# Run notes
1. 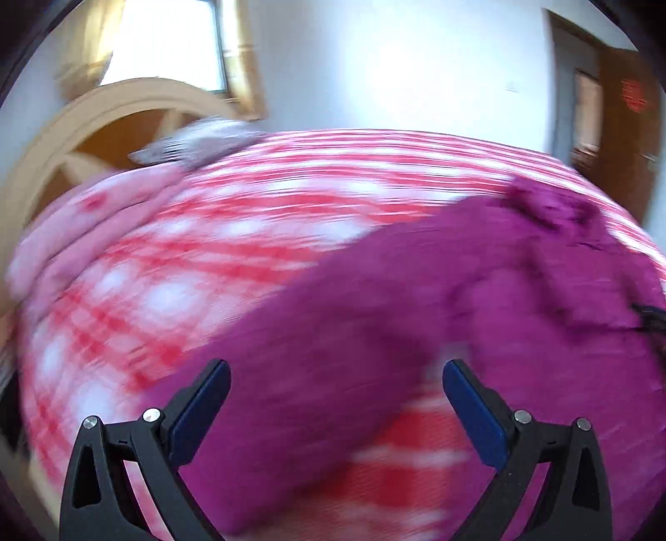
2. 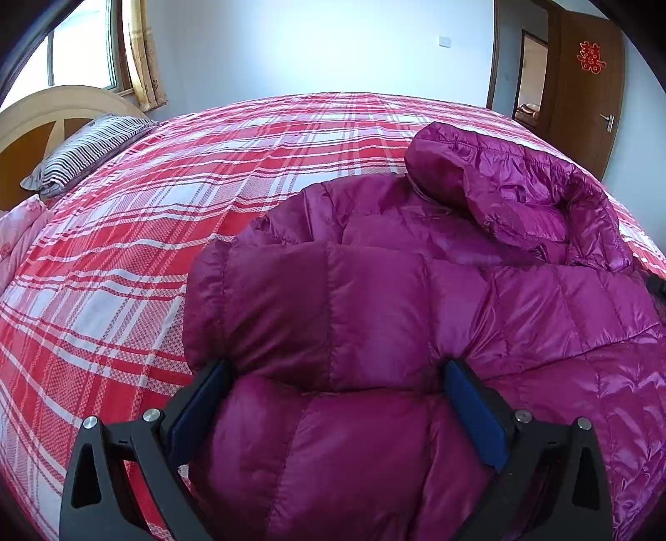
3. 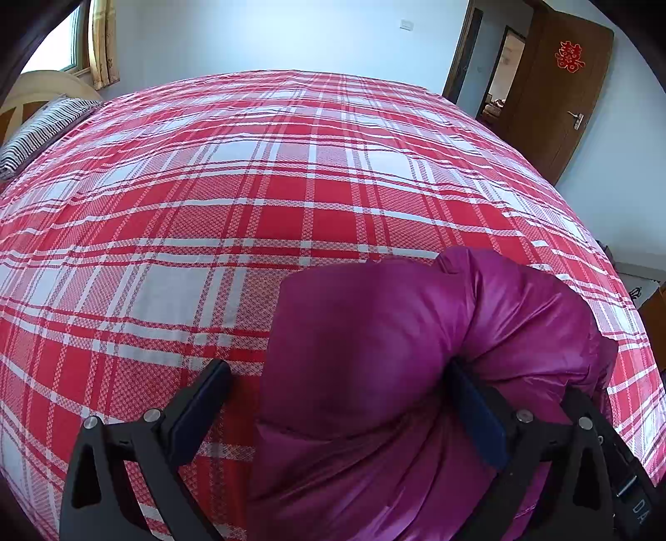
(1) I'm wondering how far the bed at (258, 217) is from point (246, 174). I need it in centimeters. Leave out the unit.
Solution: 6.2
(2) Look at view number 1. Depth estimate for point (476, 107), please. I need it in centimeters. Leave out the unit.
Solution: 145.2
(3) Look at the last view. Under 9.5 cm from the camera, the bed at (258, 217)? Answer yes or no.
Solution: No.
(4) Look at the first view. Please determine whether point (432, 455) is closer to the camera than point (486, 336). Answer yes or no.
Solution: Yes.
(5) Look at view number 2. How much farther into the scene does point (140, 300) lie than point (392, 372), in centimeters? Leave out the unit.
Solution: 4.9
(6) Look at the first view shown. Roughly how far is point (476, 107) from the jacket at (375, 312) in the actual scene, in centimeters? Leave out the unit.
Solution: 221.5
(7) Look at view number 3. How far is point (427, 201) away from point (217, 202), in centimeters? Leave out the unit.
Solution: 18.0
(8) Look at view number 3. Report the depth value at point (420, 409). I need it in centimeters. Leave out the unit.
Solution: 9.8
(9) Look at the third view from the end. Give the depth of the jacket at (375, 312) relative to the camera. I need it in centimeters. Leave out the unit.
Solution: 19.7
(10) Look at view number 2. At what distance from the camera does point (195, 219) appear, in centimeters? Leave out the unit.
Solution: 20.1
